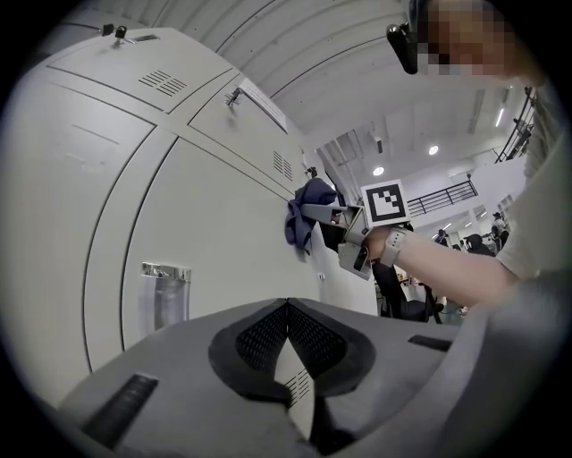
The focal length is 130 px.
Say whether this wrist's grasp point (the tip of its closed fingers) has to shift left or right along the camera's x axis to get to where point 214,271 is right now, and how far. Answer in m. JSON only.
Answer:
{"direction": "left", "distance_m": 0.081}

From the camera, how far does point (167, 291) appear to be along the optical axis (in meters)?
0.086

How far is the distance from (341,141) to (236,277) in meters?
4.538

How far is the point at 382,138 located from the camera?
308.8 centimetres

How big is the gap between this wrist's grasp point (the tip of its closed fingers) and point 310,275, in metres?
0.171

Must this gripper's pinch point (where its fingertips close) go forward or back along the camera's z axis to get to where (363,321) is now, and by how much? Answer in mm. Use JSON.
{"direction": "back", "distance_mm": 50}

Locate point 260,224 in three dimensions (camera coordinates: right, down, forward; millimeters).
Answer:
(-38, -7, 199)

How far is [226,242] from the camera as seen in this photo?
146 mm

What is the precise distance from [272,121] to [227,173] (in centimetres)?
31.4

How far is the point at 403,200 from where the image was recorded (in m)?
0.157

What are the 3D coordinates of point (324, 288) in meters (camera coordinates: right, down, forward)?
(0.095, 0.146, 0.306)

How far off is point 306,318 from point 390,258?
177mm

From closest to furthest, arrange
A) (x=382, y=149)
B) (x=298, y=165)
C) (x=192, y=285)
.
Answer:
(x=192, y=285)
(x=298, y=165)
(x=382, y=149)

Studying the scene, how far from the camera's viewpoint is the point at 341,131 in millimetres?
1248

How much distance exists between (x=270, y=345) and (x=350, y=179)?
5.244m

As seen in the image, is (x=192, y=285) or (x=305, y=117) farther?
(x=305, y=117)

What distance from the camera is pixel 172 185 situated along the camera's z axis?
111mm

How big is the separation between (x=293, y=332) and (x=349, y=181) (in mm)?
5271

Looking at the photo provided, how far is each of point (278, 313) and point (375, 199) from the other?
19.5cm

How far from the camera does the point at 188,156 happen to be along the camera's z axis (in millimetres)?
129

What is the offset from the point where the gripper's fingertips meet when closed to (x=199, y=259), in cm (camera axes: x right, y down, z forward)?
(-9.2, -2.3, 0.7)

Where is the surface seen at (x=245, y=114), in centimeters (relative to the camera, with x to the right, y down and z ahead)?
(-9.2, -26.0, 24.7)

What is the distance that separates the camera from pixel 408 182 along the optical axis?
3690mm

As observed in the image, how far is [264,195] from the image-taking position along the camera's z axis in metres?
0.226

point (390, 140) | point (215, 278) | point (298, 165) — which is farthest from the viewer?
point (390, 140)

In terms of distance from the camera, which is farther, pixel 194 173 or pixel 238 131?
pixel 238 131

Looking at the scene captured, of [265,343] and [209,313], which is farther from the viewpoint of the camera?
[209,313]
